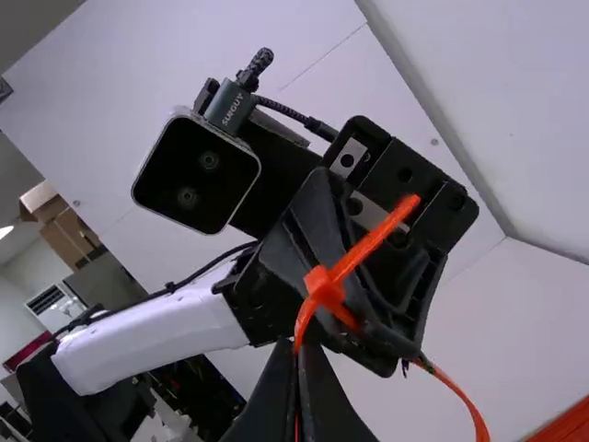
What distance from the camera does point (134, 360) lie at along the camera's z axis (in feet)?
0.987

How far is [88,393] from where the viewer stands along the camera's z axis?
0.316 meters

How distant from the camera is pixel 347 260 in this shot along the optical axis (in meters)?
0.100

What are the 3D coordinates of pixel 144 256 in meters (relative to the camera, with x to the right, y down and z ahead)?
(-0.354, 0.073, 0.840)

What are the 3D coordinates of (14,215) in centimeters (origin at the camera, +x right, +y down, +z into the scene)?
(-275.5, -10.0, 349.6)

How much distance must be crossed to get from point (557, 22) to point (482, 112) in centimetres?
25.5

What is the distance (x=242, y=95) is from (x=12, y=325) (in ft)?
18.032

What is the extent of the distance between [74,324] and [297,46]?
68.4 centimetres

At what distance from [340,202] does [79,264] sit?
2.881 meters

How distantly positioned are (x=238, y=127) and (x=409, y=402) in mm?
673

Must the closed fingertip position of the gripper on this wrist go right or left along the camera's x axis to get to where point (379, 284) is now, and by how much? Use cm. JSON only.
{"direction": "right", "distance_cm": 3.2}

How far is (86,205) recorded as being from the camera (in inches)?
31.93

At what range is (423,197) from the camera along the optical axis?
15.4cm

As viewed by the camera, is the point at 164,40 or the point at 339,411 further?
the point at 164,40

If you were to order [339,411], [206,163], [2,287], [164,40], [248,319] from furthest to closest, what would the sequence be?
[2,287] > [164,40] > [248,319] > [206,163] > [339,411]

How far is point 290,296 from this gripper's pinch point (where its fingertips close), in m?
0.074

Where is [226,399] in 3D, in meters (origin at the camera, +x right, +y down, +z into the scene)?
(-0.347, 0.877, 1.810)

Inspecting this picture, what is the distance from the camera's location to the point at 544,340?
58.9 cm

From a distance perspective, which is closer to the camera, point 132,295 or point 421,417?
point 421,417

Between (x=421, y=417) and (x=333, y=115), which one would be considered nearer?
(x=421, y=417)

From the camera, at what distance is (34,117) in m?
0.773

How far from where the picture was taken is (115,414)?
34.3 cm

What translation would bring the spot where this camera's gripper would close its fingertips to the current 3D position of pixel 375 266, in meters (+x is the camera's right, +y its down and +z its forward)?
(0.030, -0.019, 0.044)

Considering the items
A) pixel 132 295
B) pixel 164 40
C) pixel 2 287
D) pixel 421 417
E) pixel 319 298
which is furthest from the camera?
pixel 2 287

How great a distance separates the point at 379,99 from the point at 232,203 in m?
0.742

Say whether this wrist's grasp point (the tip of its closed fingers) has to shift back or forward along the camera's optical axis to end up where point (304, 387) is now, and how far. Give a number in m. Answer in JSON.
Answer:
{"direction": "back", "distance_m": 0.026}

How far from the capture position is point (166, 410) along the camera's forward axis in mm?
1168
